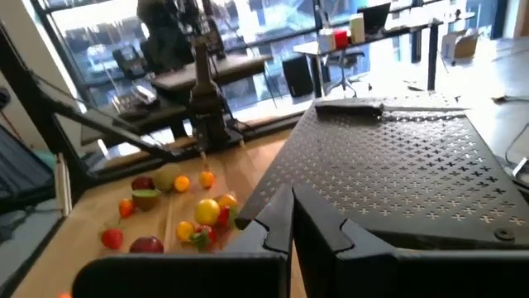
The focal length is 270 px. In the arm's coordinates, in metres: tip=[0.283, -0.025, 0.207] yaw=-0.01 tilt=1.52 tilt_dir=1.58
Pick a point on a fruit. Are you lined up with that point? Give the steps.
Fruit: at (202, 210)
Spot straight below the gripper: below the image
Error right in the image: about -0.166 m
Error up in the image: about 0.265 m
Image right, in the arm's axes = (cos(yaw), sin(yaw)) = (cos(-0.01), sin(-0.01)) = (1.000, -0.010)
Image up, in the arm's axes = (-sin(yaw), cos(yaw)) = (0.010, 1.000)
Move = error right * image right + error up * image up = -0.166 * (1.000, -0.010) + 0.265 * (0.010, 1.000) = (-0.163, 0.267) m
Target = tip + move = (0.283, -0.025) + (-0.163, 0.267) = (0.120, 0.242) m
Distance to move = sqrt((-0.163)^2 + 0.267^2) = 0.313 m
Lined up (within 0.02 m)? 0.313 >= 0.02, so no
